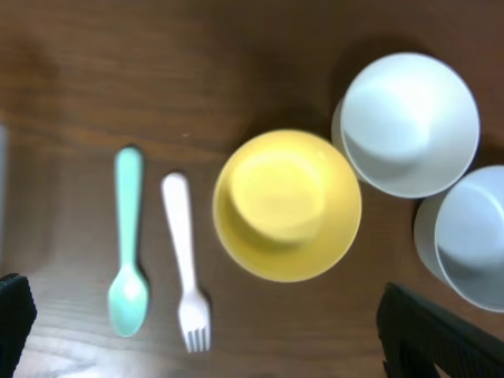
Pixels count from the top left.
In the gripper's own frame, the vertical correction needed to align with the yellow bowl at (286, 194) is 8.2cm down.
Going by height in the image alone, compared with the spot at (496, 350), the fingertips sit higher.
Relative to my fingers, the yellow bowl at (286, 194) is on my right.
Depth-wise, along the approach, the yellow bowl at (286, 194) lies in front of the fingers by 22.3cm.
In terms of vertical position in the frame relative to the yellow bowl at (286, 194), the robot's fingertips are further down.
